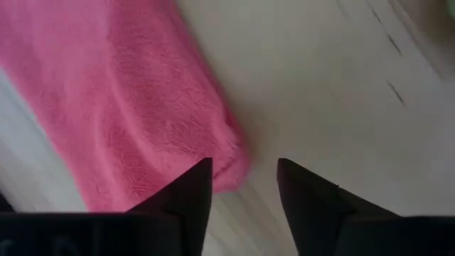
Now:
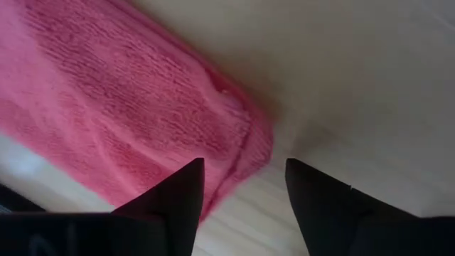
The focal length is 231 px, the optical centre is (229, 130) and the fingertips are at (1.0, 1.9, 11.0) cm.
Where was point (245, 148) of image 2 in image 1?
[226, 171]
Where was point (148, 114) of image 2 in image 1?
[162, 116]
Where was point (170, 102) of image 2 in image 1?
[183, 115]
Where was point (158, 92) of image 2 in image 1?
[178, 104]
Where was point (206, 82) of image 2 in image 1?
[219, 113]
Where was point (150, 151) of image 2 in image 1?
[148, 144]
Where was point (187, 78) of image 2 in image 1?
[206, 105]
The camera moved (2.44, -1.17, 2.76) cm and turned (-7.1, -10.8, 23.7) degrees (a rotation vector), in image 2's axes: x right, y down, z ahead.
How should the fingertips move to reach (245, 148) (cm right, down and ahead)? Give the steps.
In image 1: (226, 171)
Lens distortion: small
Corrected for the turn = (226, 171) rotated by (7.1, 10.8, -23.7) degrees = (280, 132)
Parallax in x = 280 - 245 = 35 px
Pixels from centre = 280 - 229 = 51 px
Depth = (focal length * move right - pixels from centre * move ahead) / parallax = (231 * 2.44 - 51 * 2.76) / 35 = (563.64 - 140.76) / 35 = 422.88 / 35 = 12.1 cm
Right of the camera = (x - centre x) * depth / focal length = (245 - 229) * 12.1 / 231 = 0.8 cm
Down from the camera = (y - centre y) * depth / focal length = (148 - 130) * 12.1 / 231 = 0.9 cm
Offset = (right, down, depth) - fingertips = (0.8, 0.9, 12.1) - (1.0, 1.9, 11.0) = (-0.2, -1.0, 1.1) cm
Between the fingers? maybe
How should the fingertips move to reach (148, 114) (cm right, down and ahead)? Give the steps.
In image 1: (162, 116)
Lens distortion: small
Corrected for the turn = (162, 116) rotated by (7.1, 10.8, -23.7) degrees = (200, 107)
Parallax in x = 200 - 148 = 52 px
Pixels from centre = 200 - 229 = -29 px
Depth = (focal length * move right - pixels from centre * move ahead) / parallax = (231 * 2.44 - (-29) * 2.76) / 52 = (563.64 - (-80.04)) / 52 = 643.68 / 52 = 12.4 cm
Right of the camera = (x - centre x) * depth / focal length = (148 - 229) * 12.4 / 231 = -4.3 cm
Down from the camera = (y - centre y) * depth / focal length = (114 - 130) * 12.4 / 231 = -0.9 cm
Offset = (right, down, depth) - fingertips = (-4.3, -0.9, 12.4) - (1.0, 1.9, 11.0) = (-5.3, -2.8, 1.4) cm
Between the fingers? no
